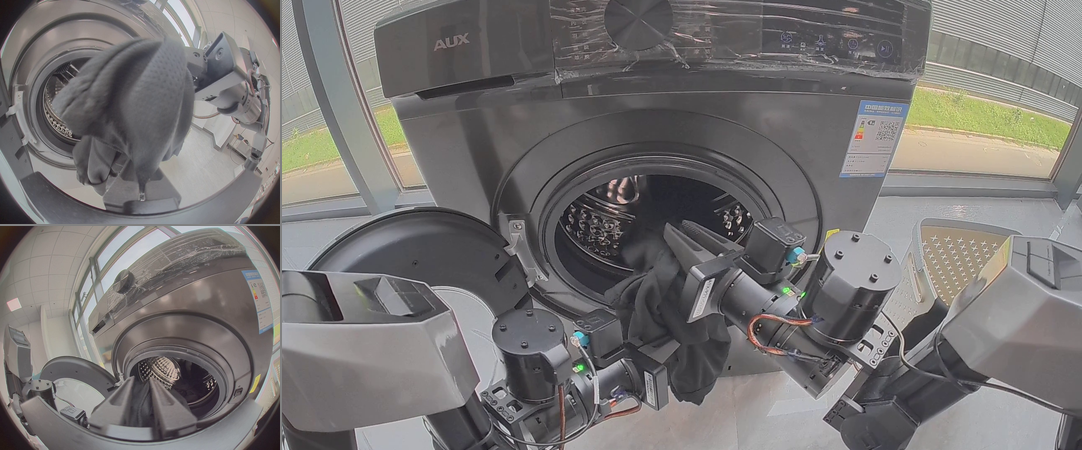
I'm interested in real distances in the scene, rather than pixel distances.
The Euclidean distance from pixel (118, 277) to pixel (124, 330) measures 0.137 m.
Of the pair pixel (124, 330) and pixel (160, 288), the one farther out is pixel (124, 330).
Seen from the camera, pixel (104, 343) lies at a depth of 0.276 m.
The distance between the camera and pixel (106, 311) comes out to 0.206 m.
